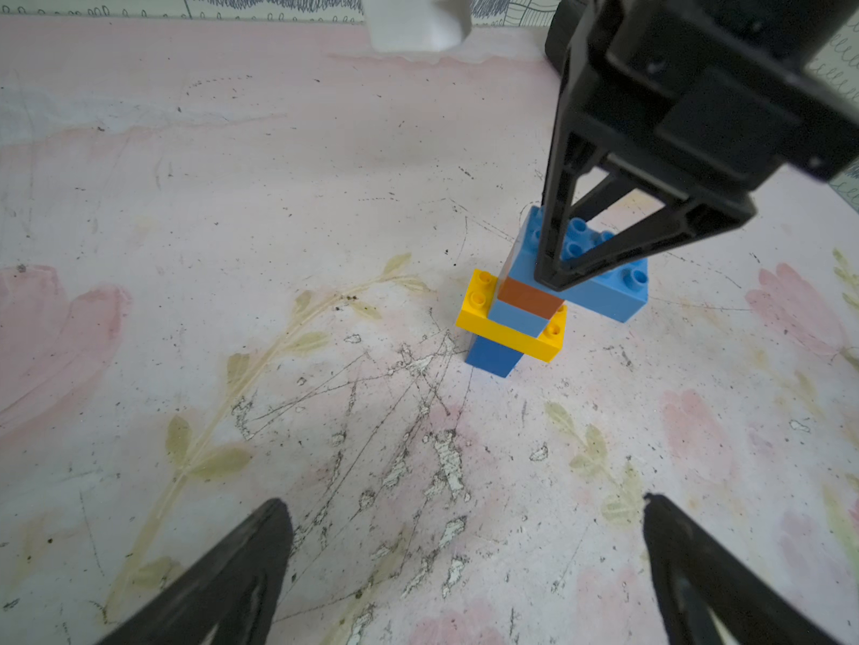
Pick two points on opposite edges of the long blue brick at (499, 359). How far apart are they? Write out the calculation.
True size ~ 3.2 cm
Opposite edges: (470, 348), (515, 366)
Size in pixels = sqrt((515 - 470)**2 + (366 - 348)**2) = 48 px
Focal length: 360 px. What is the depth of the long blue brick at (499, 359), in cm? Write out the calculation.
Distance from the camera = focal length * true size / size in pixels = 360 * 3.2 / 48 = 24.0 cm
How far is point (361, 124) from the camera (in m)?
0.36
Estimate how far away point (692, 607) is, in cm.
8.1
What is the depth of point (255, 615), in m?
0.08
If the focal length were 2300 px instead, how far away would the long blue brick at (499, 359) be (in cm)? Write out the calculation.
Distance from the camera = focal length * true size / size in pixels = 2300 * 3.2 / 48 = 153.3 cm
